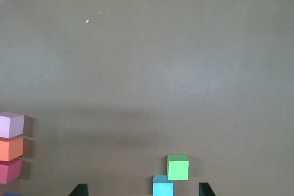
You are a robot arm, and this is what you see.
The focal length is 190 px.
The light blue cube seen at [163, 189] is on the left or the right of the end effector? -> right
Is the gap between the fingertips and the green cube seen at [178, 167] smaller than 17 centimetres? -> no
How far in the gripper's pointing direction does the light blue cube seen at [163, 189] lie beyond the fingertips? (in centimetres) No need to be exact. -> approx. 38 centimetres
